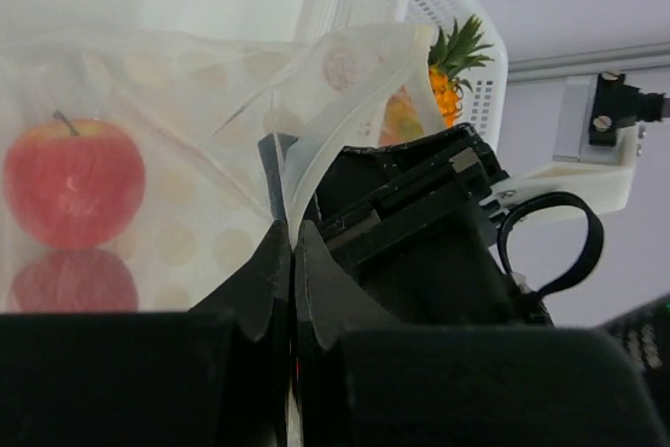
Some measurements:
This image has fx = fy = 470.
the red fruit seen at x=73, y=172 width (real) (millimeters): 94
the red fruit seen at x=73, y=172 depth (from camera) (millimeters): 325
